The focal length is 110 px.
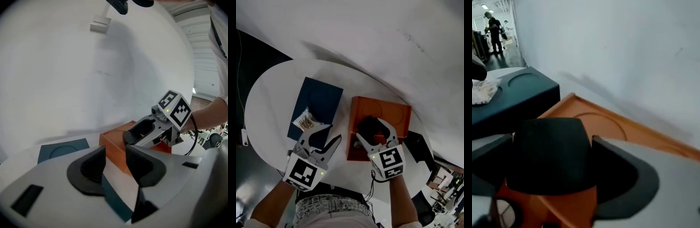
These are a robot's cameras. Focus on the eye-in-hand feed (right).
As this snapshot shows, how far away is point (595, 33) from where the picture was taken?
250 mm

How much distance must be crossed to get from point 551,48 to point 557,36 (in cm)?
13.4

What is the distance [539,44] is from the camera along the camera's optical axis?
28.65 inches

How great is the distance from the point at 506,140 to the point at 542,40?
800 mm

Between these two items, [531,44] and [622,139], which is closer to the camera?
[622,139]

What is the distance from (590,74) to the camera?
0.34m

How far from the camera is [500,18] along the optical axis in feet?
7.72

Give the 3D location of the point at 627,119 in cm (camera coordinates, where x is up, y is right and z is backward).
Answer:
(-0.9, 5.9, -16.5)

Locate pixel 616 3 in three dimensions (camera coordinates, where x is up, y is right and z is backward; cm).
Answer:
(20.8, 8.0, -16.5)

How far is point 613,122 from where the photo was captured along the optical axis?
0.17m

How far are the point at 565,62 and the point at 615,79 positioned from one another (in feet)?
0.95

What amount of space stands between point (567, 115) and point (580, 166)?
0.08 m

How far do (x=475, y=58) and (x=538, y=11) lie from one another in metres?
0.72

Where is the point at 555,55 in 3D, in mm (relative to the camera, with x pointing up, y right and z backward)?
(308, -149, -527)

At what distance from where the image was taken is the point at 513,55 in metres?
2.63

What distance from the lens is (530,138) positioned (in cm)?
10.4

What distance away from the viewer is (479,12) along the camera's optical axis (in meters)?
1.68

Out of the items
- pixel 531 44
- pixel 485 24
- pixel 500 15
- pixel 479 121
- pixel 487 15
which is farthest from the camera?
pixel 500 15

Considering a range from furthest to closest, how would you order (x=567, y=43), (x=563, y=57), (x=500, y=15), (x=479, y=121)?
(x=500, y=15) → (x=563, y=57) → (x=567, y=43) → (x=479, y=121)

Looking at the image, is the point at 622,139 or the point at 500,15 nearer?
the point at 622,139

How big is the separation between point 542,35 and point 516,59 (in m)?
2.64

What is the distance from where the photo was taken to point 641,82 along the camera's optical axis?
220 millimetres

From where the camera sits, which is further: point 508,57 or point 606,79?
point 508,57
